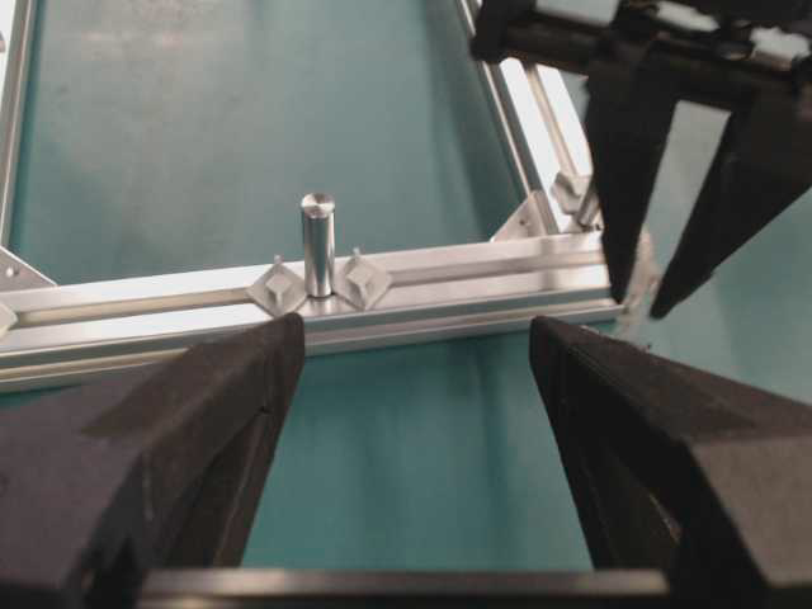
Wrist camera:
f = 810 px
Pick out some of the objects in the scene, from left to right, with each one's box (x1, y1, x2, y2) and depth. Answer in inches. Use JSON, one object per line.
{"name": "aluminum profile frame", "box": [0, 0, 622, 392], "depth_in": 12.4}
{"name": "silver metal peg", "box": [301, 193, 335, 298], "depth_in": 11.3}
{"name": "silver metal peg", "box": [575, 179, 600, 230], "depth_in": 13.9}

